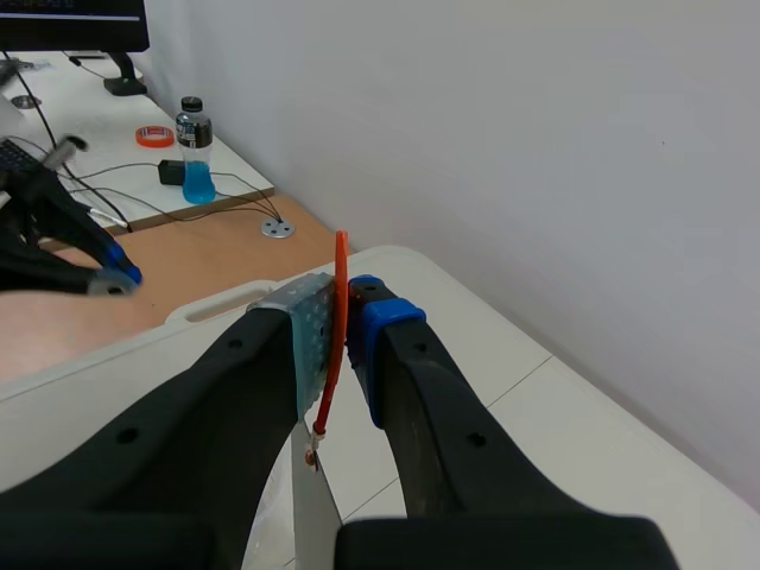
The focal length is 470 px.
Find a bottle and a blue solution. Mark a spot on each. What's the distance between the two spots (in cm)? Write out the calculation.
Bottle: pixel (194, 125), depth: about 91.4 cm
Blue solution: pixel (198, 190), depth: about 101.4 cm
Difference in the image plane: about 11.4 cm
Depth difference = 101.4 - 91.4 = 10.0 cm
Straight-line distance = sqrt(difference in the image plane^2 + depth difference^2) = sqrt(11.4^2 + 10.0^2) = 15.2 cm
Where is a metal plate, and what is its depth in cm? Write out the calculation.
Pixel: (273, 228)
Edges: (260, 226), (294, 229)
Size in the image = sqrt((294 - 260)^2 + (229 - 226)^2) = 34 px
True size: about 7.4 cm
Distance from the camera = focal length * true size / size in the image = 470 * 7.4 / 34 = 102.3 cm
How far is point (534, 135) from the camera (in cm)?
62.0
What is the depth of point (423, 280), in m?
0.620
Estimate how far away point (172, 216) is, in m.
0.978
